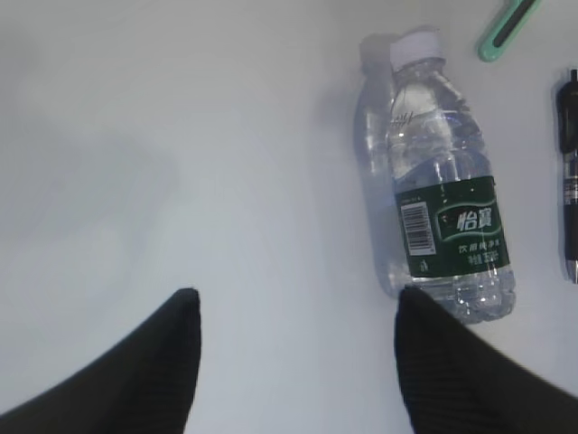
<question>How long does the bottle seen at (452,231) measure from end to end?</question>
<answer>around 17.8 centimeters</answer>
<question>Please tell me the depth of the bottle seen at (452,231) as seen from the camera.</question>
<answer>around 25.7 centimeters</answer>
